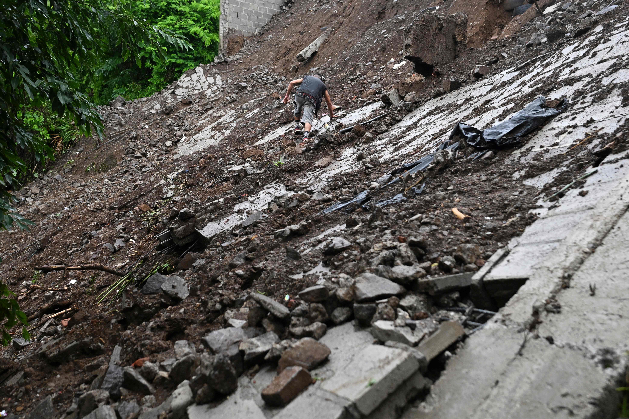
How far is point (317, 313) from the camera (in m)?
2.23
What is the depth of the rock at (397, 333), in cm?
189.6
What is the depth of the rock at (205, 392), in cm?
193.8
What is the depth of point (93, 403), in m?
2.46
